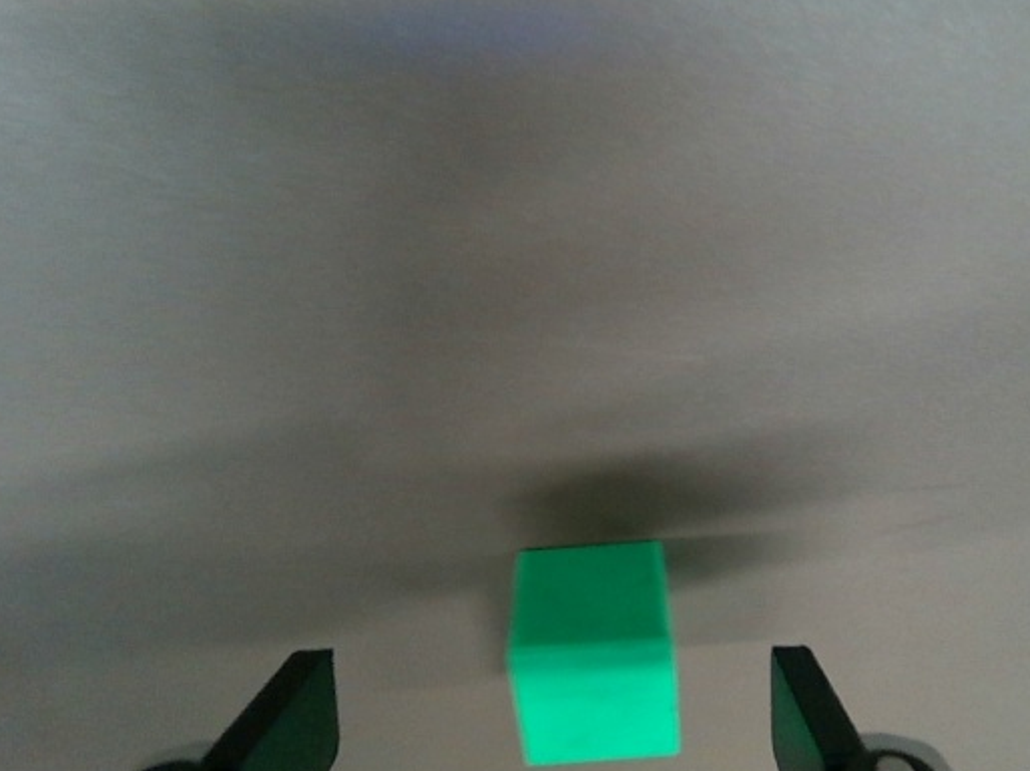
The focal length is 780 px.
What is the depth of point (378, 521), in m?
0.19
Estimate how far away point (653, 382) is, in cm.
17.4
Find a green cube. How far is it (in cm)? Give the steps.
Location: (589, 651)
Edges: (582, 546), (599, 760)
Span in pixels = √((599 − 582)² + (760 − 546)²) = 215 px
Physical span ≈ 4.8 cm
Depth = focal length × physical span / span in pixels = 780 × 4.8 / 215 = 17.4 cm
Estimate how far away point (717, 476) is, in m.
0.19
